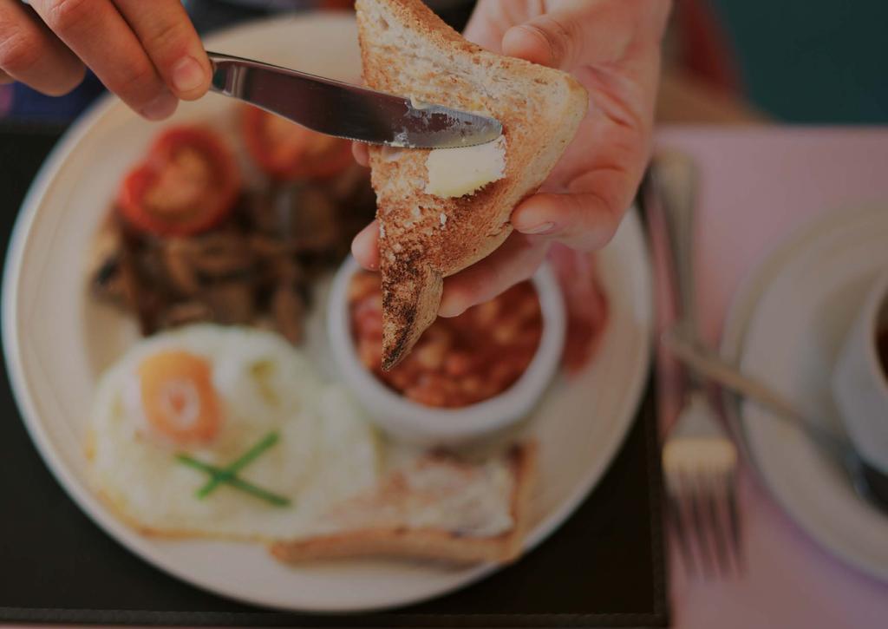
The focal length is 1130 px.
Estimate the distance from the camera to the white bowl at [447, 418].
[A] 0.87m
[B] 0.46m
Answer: B
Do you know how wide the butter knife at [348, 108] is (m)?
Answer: 0.02m
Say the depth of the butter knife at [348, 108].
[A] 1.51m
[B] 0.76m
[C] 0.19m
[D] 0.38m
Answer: D
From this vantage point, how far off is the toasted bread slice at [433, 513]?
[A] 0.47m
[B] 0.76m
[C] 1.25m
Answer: A
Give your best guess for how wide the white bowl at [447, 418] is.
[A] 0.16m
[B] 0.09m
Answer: B
